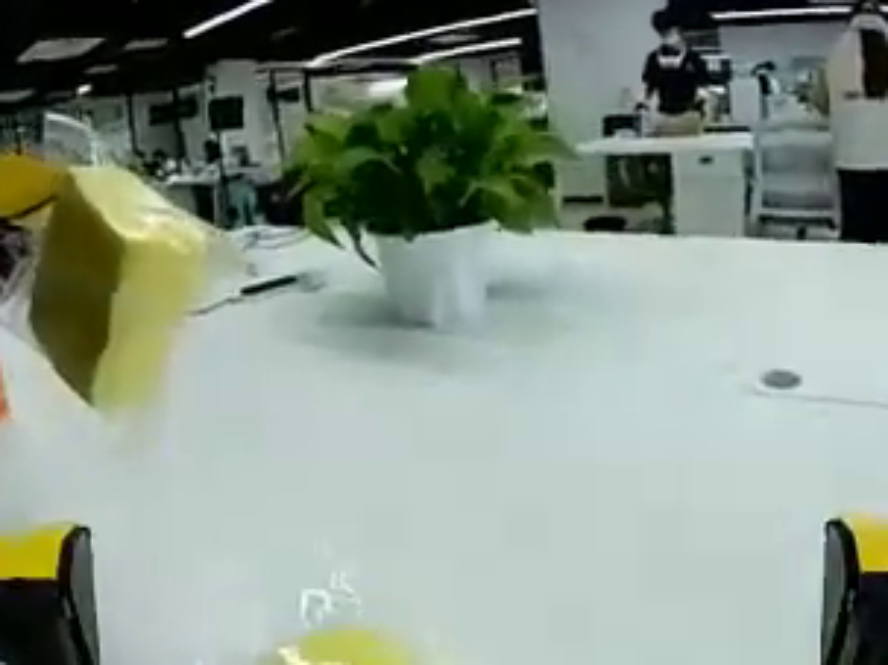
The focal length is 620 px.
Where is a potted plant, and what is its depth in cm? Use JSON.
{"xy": [426, 171], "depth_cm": 68.5}
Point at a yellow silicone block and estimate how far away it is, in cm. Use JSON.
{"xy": [118, 265], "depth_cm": 21.1}
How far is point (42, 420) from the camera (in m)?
0.612
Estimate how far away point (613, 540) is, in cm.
36.1
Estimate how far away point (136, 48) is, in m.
5.398
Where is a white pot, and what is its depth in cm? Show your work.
Position in the image: (438, 273)
Edges: (385, 285), (487, 275)
Size in the image = sqrt((487 - 385)**2 + (285 - 275)**2) = 102 px
Physical size ~ 13.5 cm
Depth = focal length * physical size / size in the image = 620 * 13.5 / 102 = 82.1 cm
